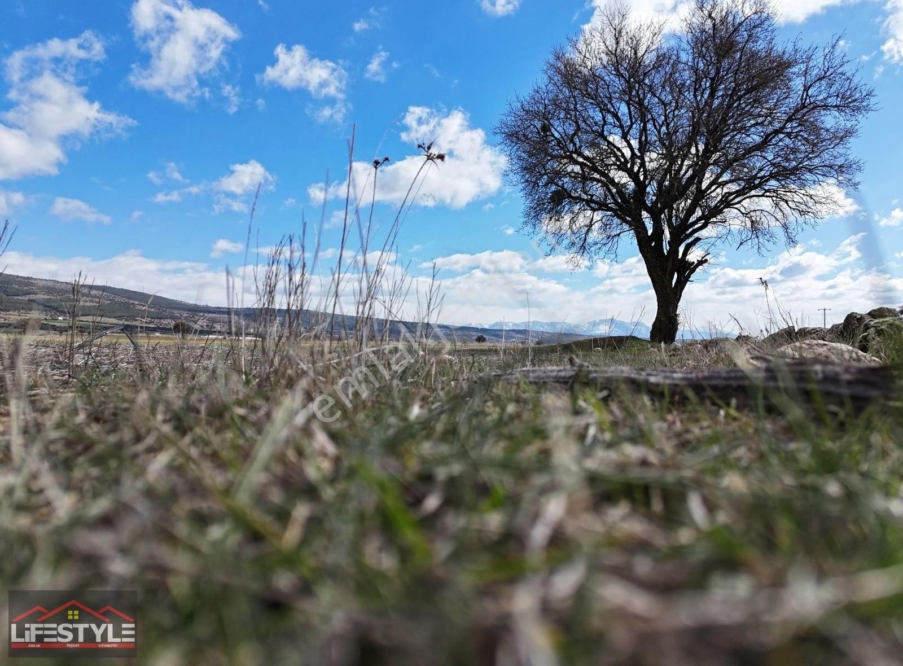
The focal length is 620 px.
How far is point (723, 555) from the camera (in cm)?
96.3
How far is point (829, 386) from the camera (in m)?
1.506
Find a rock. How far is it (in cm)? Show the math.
Position in the image: (826, 352)
Endpoints: (779, 349), (880, 361)
Span in the image = sqrt((880 - 779)^2 + (361 - 349)^2) = 102 px
Physical span ≈ 47.7 cm
Distance from the camera = focal length * physical span / span in the image = 620 * 47.7 / 102 = 289.9 cm
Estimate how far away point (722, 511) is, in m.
1.080
